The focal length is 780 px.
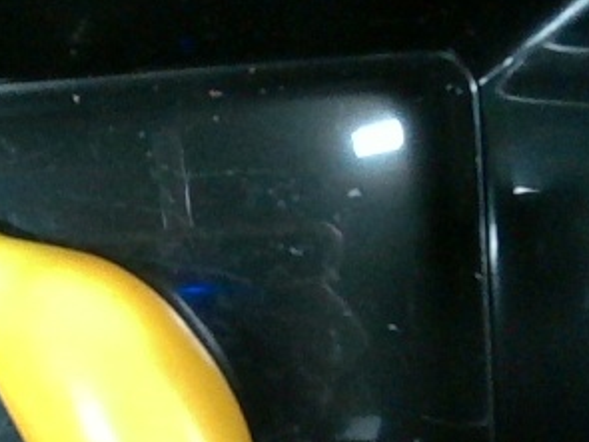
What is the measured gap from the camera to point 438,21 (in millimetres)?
155

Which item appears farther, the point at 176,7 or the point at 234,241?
the point at 234,241

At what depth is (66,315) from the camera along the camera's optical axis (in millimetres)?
129

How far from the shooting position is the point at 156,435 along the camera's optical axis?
0.123m

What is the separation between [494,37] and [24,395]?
0.110m

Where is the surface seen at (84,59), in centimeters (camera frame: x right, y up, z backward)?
(-4.2, 3.2, -15.5)

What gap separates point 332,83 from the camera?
0.550 ft

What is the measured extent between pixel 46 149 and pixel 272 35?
0.053m

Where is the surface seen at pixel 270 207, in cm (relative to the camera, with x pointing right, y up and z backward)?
(-0.5, 0.3, -16.5)

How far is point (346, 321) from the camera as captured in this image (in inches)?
6.52

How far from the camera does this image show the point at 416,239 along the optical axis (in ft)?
0.550

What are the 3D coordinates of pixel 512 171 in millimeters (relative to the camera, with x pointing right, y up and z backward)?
(42, 9, -158)

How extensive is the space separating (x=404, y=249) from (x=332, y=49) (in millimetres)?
44

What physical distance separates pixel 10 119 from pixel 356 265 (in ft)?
0.261

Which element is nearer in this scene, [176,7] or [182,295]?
[176,7]

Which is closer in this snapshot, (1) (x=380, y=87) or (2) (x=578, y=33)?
(2) (x=578, y=33)

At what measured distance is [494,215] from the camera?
16.7 centimetres

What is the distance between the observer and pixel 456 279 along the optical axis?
16.8 cm

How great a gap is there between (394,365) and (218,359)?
1.47 inches

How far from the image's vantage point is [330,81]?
0.168 metres

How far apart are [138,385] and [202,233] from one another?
1.81 inches
